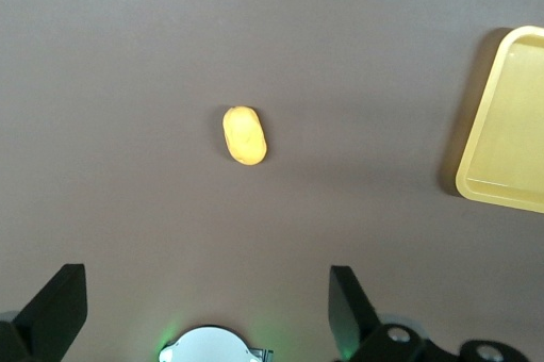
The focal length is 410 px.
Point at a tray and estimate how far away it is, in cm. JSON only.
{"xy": [518, 133], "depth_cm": 61.3}
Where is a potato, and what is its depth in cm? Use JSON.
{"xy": [244, 135], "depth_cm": 57.5}
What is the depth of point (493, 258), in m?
0.66
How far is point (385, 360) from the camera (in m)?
0.10
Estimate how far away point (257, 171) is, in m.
0.65
